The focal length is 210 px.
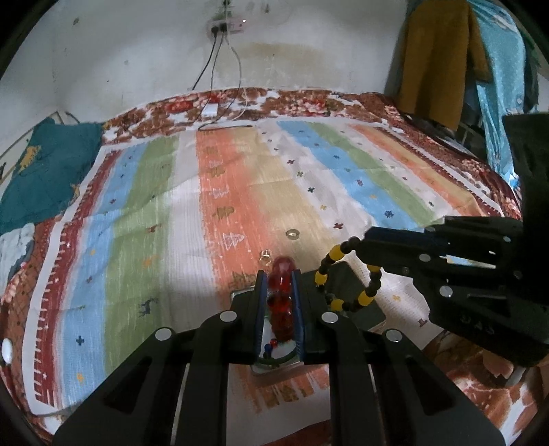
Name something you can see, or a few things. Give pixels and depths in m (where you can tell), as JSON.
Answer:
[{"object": "dark jewelry box", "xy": [365, 312]}, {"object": "striped cloth", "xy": [171, 223], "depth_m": 0.350}, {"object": "red bead bracelet", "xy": [281, 294]}]

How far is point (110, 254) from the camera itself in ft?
0.92

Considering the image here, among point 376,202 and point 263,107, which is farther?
point 263,107

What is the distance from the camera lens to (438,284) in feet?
0.25

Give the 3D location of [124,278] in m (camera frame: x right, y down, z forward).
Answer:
(-0.237, 0.080, 0.255)

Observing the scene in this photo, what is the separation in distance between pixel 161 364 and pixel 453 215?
2.125 feet

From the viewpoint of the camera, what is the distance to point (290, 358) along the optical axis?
147 millimetres

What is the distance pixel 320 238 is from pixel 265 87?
3.146 feet

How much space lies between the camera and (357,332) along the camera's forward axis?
0.07 m

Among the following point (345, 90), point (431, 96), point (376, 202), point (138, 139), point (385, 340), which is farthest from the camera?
point (345, 90)

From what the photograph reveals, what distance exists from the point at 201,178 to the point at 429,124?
1.36 m

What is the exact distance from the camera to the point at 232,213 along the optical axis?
37.9cm

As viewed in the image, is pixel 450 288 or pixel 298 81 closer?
pixel 450 288

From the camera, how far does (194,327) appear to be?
22.2cm

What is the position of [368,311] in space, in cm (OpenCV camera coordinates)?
(9.2, 8.7, 19.0)

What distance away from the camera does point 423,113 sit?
3.100ft

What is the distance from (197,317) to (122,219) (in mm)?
267

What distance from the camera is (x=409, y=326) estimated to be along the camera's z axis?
21.0cm
